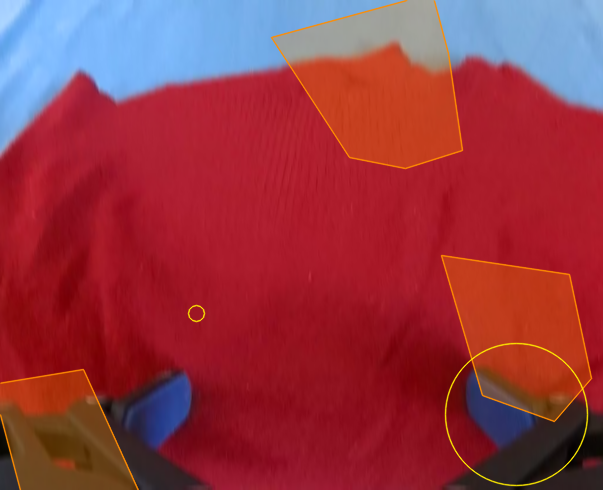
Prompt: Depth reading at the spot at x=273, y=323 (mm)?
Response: 152 millimeters or so.

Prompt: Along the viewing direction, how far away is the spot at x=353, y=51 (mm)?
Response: About 240 millimeters.

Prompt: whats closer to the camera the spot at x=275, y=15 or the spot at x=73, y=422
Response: The spot at x=73, y=422 is the nearer one.

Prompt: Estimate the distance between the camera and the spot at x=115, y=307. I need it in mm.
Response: It's 154 millimeters away.

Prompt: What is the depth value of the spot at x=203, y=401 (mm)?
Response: Approximately 138 millimeters.

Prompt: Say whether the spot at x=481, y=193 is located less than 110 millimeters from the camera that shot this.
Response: no

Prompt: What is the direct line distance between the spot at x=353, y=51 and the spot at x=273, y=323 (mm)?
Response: approx 172 millimeters

